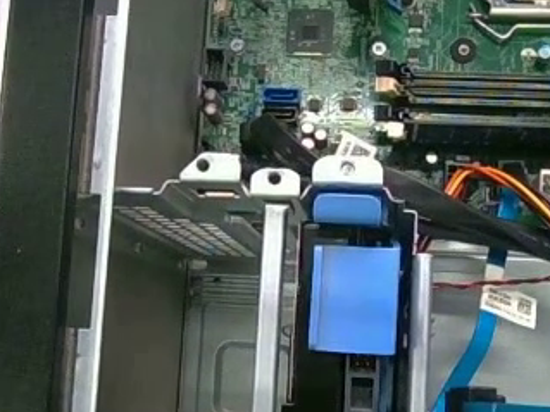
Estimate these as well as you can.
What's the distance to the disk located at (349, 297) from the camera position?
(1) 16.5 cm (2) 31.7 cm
(1)
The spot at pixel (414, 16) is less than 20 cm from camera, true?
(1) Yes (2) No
(2)
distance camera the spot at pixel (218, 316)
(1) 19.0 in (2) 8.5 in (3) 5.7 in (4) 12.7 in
(4)
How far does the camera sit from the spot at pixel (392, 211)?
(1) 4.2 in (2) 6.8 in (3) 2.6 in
(2)
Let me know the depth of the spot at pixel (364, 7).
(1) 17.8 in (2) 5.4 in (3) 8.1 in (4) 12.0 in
(4)
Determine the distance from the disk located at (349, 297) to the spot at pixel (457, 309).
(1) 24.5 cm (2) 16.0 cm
(2)
